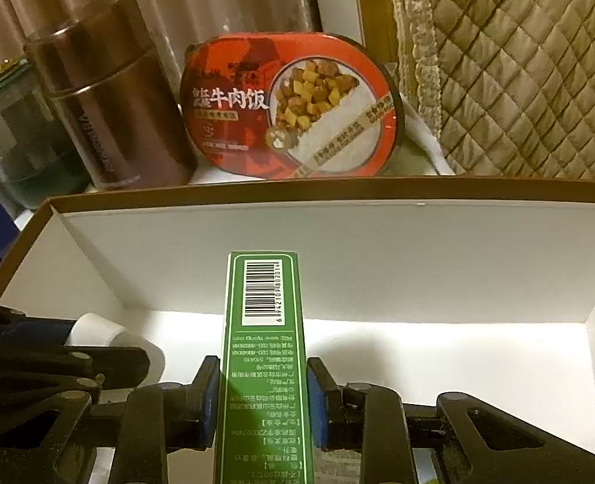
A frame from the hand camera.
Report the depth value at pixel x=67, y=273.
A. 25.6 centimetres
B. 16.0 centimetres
A. 25.6 centimetres
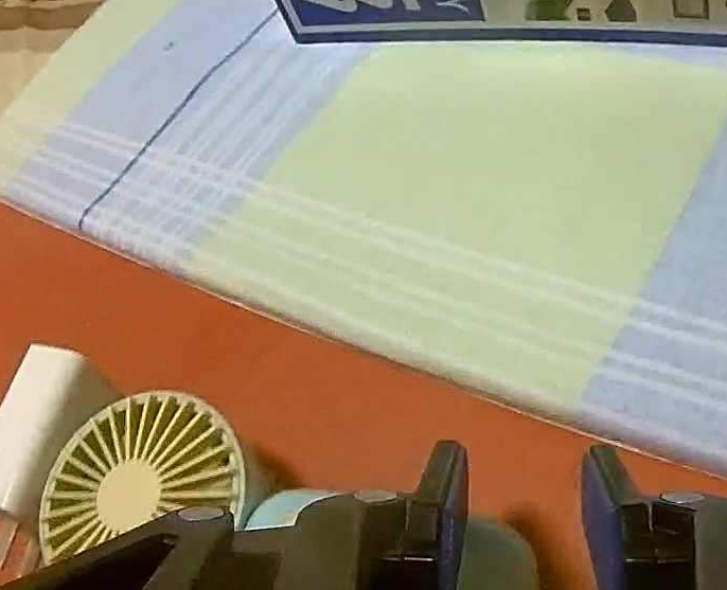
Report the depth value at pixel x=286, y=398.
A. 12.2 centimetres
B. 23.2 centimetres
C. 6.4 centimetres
B. 23.2 centimetres
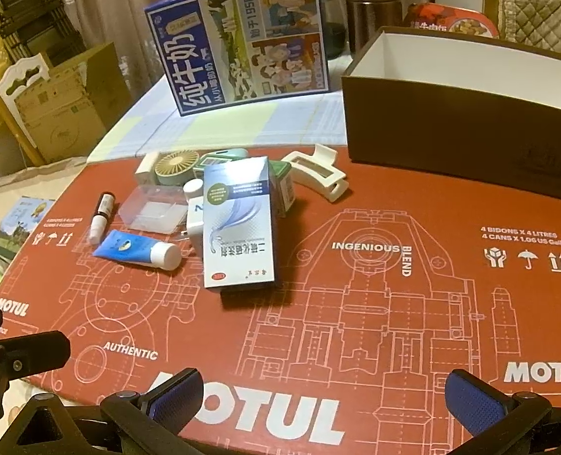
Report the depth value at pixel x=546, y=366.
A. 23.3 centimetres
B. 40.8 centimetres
A. 23.3 centimetres
